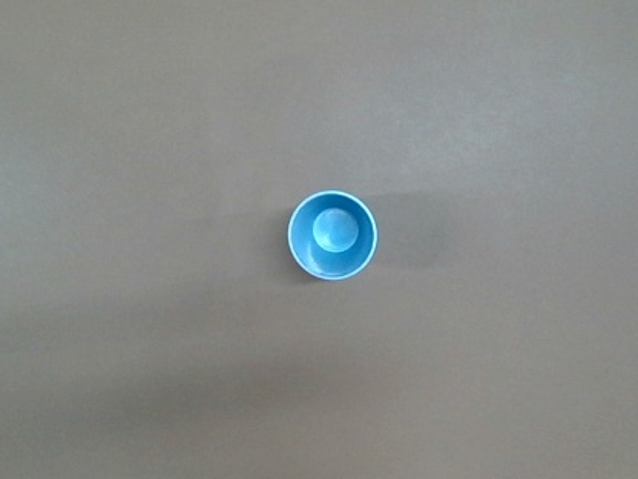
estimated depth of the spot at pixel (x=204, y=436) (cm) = 66.2
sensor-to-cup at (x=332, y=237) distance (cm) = 63.5
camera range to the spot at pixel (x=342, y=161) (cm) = 62.6
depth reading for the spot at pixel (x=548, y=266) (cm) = 61.7
